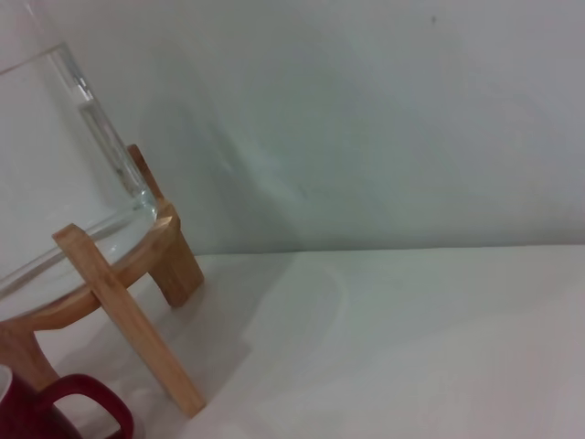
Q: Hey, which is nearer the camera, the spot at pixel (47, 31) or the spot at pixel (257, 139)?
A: The spot at pixel (47, 31)
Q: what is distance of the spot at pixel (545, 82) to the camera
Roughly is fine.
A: 33 centimeters
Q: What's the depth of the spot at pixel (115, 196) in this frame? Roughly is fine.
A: 36 centimeters
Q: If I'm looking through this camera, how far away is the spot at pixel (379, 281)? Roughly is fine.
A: 41 centimeters
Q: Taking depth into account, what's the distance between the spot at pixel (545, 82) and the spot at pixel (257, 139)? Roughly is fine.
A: 22 centimeters
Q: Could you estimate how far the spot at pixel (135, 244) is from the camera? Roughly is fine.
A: 37 centimeters
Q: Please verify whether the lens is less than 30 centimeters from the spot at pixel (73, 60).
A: No
